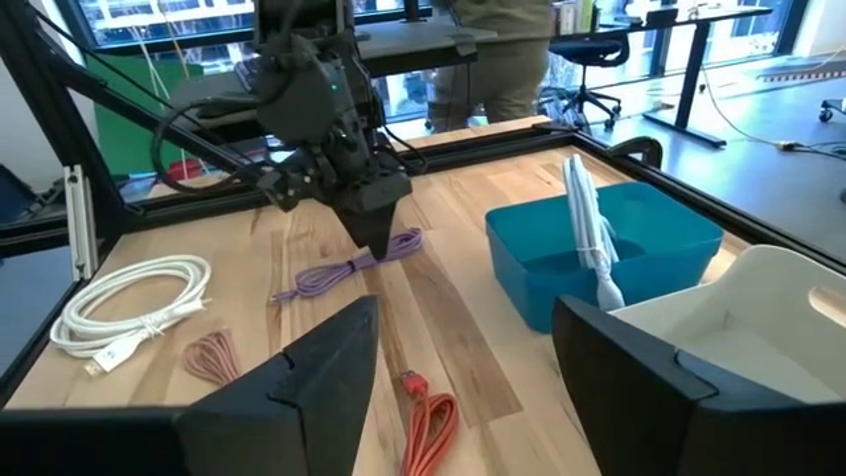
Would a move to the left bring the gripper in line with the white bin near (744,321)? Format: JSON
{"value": false}
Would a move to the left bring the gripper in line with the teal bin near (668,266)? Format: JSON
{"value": false}
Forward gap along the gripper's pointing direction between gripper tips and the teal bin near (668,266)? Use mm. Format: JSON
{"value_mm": 235}
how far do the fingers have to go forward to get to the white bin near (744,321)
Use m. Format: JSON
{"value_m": 0.205}
